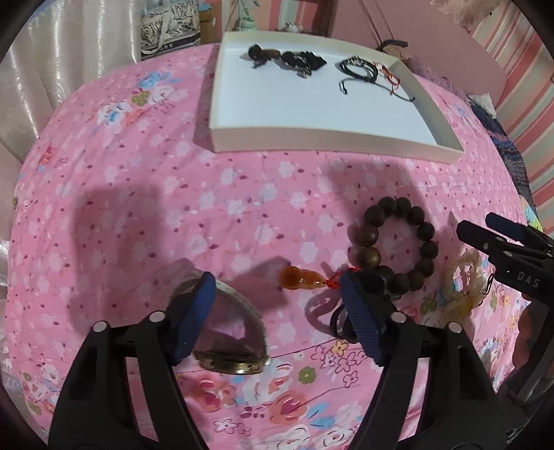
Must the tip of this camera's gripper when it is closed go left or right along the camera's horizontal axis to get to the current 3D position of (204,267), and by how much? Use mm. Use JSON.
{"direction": "left", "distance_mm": 54}

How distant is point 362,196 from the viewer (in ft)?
0.62

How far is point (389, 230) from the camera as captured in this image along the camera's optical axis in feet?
0.59

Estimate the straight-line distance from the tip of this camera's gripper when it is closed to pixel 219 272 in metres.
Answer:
0.05

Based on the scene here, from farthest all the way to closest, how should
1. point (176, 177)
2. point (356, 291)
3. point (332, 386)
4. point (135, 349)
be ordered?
point (176, 177) → point (332, 386) → point (356, 291) → point (135, 349)

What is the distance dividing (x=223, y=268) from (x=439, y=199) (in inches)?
9.93

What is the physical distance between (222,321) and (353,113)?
0.27 metres

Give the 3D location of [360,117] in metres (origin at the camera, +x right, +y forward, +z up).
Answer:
(0.104, 0.231, 0.130)

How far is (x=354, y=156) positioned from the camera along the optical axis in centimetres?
20.6

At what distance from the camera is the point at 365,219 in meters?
0.17

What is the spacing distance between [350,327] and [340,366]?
0.04 m

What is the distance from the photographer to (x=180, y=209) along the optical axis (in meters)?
0.16

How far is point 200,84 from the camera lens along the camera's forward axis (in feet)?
0.72

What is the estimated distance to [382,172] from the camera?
20.5 cm

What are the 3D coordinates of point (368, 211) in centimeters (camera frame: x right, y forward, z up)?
(7.9, 17.3, 0.8)

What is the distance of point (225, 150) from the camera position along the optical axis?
0.18 meters

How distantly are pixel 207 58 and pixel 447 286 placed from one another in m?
0.43

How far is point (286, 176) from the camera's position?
0.19 m

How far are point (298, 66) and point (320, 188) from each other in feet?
0.62

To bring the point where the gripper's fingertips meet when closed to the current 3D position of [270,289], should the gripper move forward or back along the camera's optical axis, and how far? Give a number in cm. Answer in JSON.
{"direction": "forward", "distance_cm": 2.2}

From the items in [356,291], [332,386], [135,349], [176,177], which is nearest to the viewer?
[135,349]

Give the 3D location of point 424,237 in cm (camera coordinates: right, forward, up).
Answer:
(14.6, 17.5, -1.6)

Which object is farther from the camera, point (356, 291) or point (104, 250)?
point (104, 250)

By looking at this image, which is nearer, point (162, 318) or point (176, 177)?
point (162, 318)

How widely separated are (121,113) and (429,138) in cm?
41.8

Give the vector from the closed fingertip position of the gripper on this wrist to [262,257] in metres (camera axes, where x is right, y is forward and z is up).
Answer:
(-0.010, 0.029, 0.007)
